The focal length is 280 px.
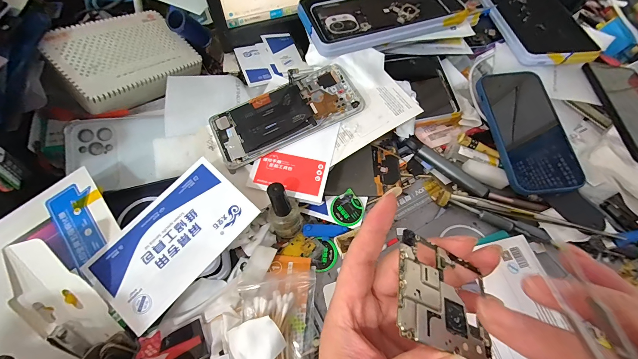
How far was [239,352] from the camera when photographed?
244mm

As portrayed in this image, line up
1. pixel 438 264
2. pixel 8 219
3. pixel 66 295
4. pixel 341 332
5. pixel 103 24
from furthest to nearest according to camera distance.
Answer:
pixel 103 24 → pixel 8 219 → pixel 66 295 → pixel 341 332 → pixel 438 264

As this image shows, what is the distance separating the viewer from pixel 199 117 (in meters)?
0.318

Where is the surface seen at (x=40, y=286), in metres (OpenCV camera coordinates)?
(-0.228, 0.088, 0.228)

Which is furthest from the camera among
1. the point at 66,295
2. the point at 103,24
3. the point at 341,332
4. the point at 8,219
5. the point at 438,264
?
the point at 103,24

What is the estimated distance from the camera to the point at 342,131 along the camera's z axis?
0.311 meters

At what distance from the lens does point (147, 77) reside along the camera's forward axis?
0.326 m

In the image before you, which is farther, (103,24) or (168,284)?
(103,24)

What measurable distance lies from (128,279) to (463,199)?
0.356m

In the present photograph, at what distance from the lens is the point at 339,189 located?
327 millimetres

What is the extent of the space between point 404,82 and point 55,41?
0.393 meters

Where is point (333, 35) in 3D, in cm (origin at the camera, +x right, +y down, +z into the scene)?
(1.7, -16.7, 32.1)

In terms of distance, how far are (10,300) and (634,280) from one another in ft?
1.923

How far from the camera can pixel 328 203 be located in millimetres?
323

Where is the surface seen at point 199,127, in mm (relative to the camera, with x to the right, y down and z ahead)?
(-136, -59, 314)

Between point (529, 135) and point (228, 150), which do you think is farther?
point (529, 135)

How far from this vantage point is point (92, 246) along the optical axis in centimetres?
25.3

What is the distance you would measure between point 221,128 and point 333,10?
201mm

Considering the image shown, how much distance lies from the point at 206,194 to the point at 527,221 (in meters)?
0.352

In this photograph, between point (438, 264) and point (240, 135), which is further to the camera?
point (240, 135)

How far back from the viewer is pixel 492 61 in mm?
402

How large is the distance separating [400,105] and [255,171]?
18.0 centimetres

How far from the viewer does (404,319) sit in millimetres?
123
